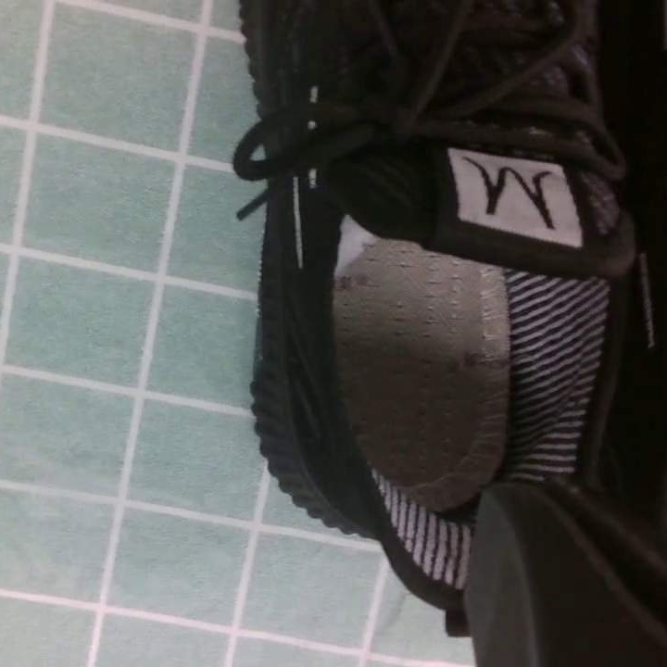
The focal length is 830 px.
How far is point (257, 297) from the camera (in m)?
0.283
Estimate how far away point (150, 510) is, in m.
0.294
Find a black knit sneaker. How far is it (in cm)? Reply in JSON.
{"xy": [448, 251], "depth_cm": 15.5}
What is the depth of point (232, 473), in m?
0.293
